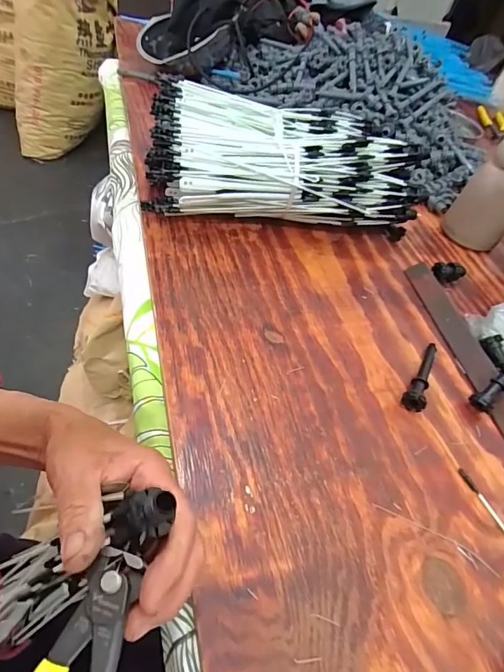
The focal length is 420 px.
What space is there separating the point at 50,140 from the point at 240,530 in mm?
2211

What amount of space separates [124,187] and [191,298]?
0.246 meters

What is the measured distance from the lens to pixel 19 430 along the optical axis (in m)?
0.296

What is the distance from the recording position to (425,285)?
0.541 meters

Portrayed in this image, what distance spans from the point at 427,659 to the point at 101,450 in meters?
0.253

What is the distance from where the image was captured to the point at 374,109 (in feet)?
2.383

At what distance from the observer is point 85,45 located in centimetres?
175.5

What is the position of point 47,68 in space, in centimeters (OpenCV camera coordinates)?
(-92.2, -120.4, 176.6)

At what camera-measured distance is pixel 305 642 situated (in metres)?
0.282

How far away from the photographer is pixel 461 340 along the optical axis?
49.0 centimetres

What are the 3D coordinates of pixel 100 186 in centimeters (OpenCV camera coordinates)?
(-29.8, -29.2, 78.4)

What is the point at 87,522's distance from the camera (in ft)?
0.696

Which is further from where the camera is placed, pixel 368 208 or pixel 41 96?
pixel 41 96

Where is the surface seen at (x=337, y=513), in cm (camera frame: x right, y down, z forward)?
(6.5, 13.8, 34.0)

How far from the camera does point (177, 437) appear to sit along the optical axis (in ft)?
1.137

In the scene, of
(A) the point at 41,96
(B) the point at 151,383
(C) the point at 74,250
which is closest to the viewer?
(B) the point at 151,383

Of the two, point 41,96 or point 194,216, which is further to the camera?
point 41,96

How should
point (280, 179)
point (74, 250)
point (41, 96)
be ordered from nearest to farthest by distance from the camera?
point (280, 179) → point (74, 250) → point (41, 96)

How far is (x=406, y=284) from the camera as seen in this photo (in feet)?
1.799

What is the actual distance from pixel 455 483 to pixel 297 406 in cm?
14.5

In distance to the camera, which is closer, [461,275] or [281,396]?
[281,396]

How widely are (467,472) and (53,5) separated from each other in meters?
2.156

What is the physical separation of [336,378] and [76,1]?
6.820ft
